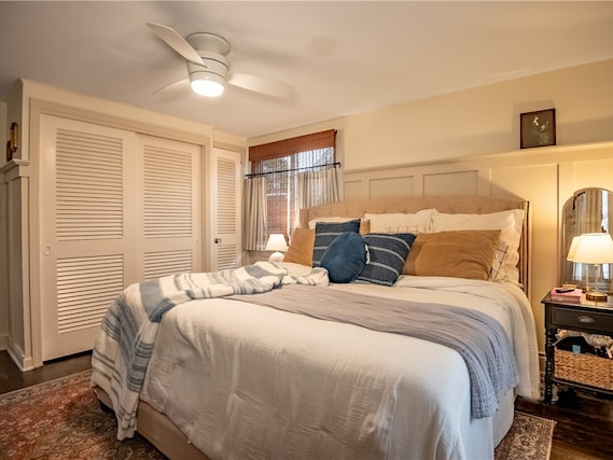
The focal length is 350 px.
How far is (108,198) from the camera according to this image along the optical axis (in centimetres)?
340

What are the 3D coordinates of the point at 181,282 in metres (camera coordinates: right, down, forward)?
(-0.73, 0.31, 2.06)

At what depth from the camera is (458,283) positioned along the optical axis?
210 centimetres

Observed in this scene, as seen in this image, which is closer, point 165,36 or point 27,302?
point 165,36

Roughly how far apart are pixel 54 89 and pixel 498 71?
3.65m

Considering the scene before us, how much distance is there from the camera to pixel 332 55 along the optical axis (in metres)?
2.40

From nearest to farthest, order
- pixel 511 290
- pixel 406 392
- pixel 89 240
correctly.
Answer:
pixel 406 392 < pixel 511 290 < pixel 89 240

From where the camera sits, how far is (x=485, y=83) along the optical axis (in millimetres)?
2842

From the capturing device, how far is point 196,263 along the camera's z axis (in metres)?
4.14

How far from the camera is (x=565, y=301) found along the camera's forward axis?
6.97 ft

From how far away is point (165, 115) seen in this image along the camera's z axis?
150 inches

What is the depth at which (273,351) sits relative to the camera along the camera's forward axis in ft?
4.09

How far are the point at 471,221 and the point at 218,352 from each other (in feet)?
6.76

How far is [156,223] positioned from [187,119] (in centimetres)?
123

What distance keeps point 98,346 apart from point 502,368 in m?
2.12

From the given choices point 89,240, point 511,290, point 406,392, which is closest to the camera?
point 406,392

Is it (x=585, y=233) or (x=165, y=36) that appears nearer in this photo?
(x=165, y=36)

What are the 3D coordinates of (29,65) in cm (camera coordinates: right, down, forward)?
(-202, -121, 261)

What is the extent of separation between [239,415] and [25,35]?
2.57 metres

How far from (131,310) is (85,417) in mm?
837

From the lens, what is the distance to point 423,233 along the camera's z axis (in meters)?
2.70

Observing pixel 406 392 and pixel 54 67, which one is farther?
pixel 54 67

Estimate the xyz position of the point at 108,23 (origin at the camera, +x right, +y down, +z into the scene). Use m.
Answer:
(-1.15, -1.20, 2.06)
